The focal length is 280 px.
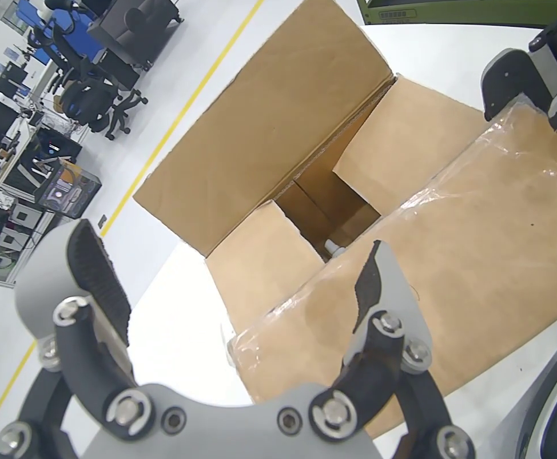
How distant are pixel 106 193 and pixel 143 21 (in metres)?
1.98

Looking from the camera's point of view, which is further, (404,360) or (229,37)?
(229,37)

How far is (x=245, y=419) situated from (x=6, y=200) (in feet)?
13.40

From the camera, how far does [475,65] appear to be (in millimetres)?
442

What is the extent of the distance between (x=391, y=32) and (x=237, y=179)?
47.4cm

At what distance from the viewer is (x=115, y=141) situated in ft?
8.82

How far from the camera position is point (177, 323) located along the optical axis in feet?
1.81

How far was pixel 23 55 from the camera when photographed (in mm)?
3855

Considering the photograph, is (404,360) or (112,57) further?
(112,57)

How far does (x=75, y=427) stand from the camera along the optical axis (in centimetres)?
144.9

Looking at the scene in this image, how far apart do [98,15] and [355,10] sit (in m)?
2.86

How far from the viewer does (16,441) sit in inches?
2.08

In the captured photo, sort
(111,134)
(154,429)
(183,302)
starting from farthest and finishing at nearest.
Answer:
(111,134) → (183,302) → (154,429)

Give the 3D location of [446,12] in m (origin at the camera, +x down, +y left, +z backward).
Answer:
(-0.550, -0.427, -0.709)

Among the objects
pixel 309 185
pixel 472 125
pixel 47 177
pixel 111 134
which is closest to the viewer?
pixel 472 125

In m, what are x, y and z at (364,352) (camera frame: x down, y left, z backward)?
(0.035, -0.024, -0.081)

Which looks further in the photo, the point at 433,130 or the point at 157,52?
the point at 157,52

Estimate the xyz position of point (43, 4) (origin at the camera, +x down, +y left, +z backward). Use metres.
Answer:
(-2.356, 2.398, -2.289)

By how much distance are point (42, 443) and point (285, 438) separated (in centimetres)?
6.0

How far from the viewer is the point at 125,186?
7.211 ft

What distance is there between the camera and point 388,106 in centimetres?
31.3

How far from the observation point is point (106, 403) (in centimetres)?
5.9

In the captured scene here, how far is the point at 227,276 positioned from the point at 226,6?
3.16m
